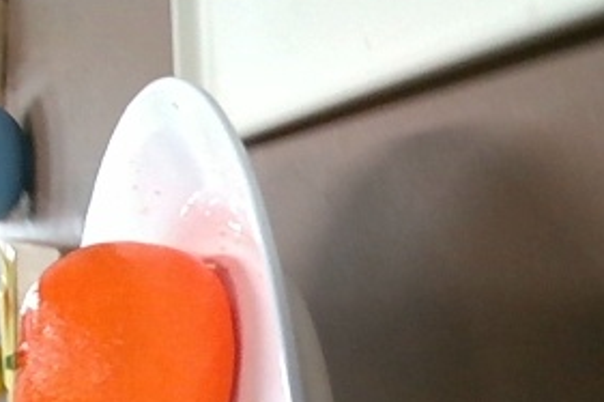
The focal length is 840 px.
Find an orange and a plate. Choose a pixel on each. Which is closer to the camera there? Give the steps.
Orange: at (125, 355), depth ≈ 21.2 cm
Plate: at (175, 183), depth ≈ 25.1 cm
Depths: 21.2 < 25.1
Closer: orange
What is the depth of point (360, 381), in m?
0.296
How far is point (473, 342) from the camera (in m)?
0.240
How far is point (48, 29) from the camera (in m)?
0.729
